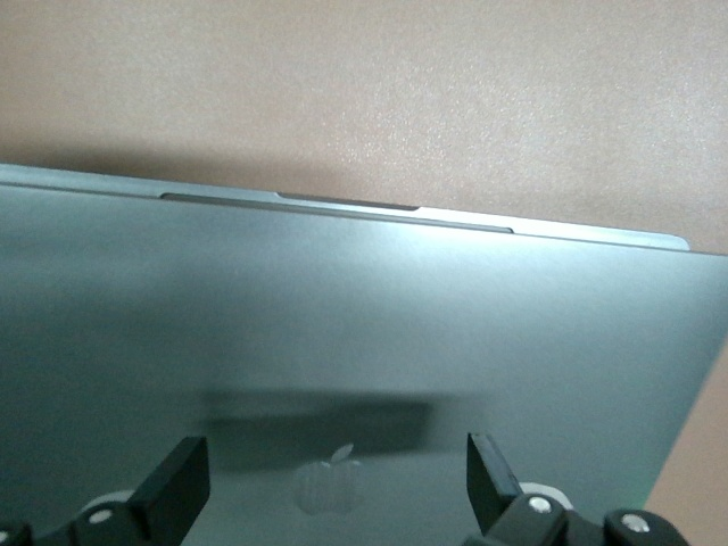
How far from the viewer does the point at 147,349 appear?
0.156 meters

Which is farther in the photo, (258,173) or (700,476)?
(700,476)

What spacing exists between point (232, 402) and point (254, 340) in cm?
2.7

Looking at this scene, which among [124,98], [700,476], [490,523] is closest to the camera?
[490,523]

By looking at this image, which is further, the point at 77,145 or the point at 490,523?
the point at 77,145

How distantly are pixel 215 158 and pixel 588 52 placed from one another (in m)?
0.150

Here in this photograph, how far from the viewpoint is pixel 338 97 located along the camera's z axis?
0.163 m

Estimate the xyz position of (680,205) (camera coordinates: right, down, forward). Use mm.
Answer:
(139, -32, 194)

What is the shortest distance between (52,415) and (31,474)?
0.026 metres

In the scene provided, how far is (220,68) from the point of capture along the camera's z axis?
6.09 inches

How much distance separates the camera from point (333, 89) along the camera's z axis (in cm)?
16.2

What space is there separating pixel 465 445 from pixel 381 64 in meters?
0.158

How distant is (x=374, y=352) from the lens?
0.557 ft

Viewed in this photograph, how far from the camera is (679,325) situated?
188 mm

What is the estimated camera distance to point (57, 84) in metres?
0.149

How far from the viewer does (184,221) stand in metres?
0.147

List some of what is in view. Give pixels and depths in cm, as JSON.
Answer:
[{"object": "logo", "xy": [332, 484], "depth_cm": 18.5}]

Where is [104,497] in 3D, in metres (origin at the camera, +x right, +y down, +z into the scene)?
(-0.099, 0.082, 0.163)
